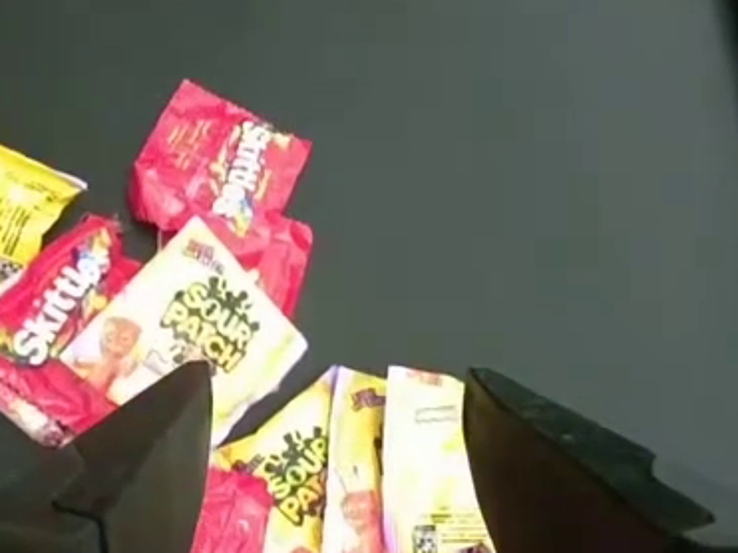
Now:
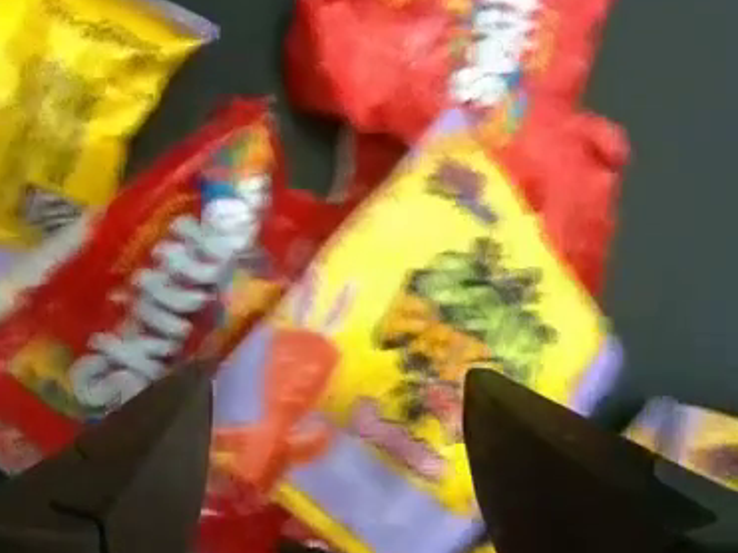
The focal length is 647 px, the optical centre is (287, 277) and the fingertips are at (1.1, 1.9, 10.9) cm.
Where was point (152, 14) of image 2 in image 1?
[56, 178]
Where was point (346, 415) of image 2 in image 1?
[145, 358]
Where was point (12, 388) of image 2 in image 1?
out of view
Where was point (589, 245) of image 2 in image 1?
[290, 285]
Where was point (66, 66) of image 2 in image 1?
[15, 202]
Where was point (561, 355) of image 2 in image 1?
[262, 337]
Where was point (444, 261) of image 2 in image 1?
[194, 287]
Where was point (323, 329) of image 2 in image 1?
[132, 317]
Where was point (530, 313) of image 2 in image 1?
[241, 314]
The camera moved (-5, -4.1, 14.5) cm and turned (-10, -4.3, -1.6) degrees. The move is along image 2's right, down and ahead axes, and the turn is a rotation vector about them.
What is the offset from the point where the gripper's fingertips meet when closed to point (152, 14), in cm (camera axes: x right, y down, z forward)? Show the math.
Match in image 1: (56, 178)
Lens distortion: small
Corrected for the turn = (56, 178) rotated by (10, 4.3, 1.6) degrees = (105, 56)
Parallax in x = 105 − 152 = -47 px
Pixels from centre = 105 − 287 = -182 px
Depth = (focal length × move right − pixels from centre × move ahead) / parallax = (647 × (-5) − (-182) × 14.5) / (-47) = (-3235 − (-2639)) / (-47) = -596 / (-47) = 12.7 cm
Right of the camera = (x − centre x) × depth / focal length = (152 − 287) × 12.7 / 647 = -2.6 cm
Down from the camera = (y − centre y) × depth / focal length = (14 − 277) × 12.7 / 647 = -5.2 cm
Offset = (right, down, depth) − fingertips = (-2.6, -5.2, 12.7) − (1.1, 1.9, 10.9) = (-3.7, -7.1, 1.8) cm
Would the fingertips close on that exact spot? no
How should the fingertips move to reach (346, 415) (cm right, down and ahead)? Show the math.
Match in image 1: (145, 358)
Lens distortion: small
Corrected for the turn = (145, 358) rotated by (10, 4.3, 1.6) degrees = (195, 241)
Parallax in y = 241 − 415 = -174 px
Pixels from centre = 241 − 277 = -36 px
Depth = (focal length × move down − pixels from centre × move ahead) / parallax = (647 × (-4.1) − (-36) × 14.5) / (-174) = (-2652.7 − (-522)) / (-174) = -2130.7 / (-174) = 12.2 cm
Right of the camera = (x − centre x) × depth / focal length = (346 − 287) × 12.2 / 647 = 1.1 cm
Down from the camera = (y − centre y) × depth / focal length = (415 − 277) × 12.2 / 647 = 2.6 cm
Offset = (right, down, depth) − fingertips = (1.1, 2.6, 12.2) − (1.1, 1.9, 10.9) = (0.0, 0.7, 1.3) cm
Would the fingertips close on that exact spot? maybe
